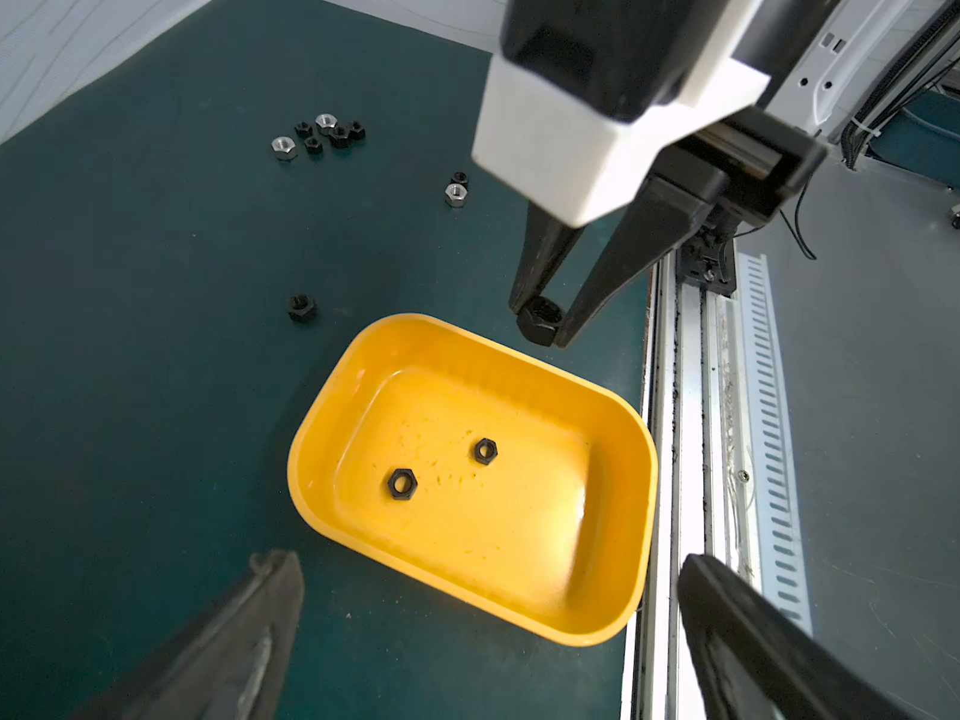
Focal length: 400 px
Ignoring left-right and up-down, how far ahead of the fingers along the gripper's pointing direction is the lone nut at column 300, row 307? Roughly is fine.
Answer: 29 centimeters
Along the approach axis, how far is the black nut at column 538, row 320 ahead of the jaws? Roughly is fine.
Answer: 11 centimeters
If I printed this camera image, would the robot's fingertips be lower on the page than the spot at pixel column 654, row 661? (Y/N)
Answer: N
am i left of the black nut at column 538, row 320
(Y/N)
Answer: Y
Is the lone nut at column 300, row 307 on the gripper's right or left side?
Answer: left
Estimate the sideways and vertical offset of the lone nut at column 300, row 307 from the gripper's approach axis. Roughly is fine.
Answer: left: 18 centimeters; down: 5 centimeters
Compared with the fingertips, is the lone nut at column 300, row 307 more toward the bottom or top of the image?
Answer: top
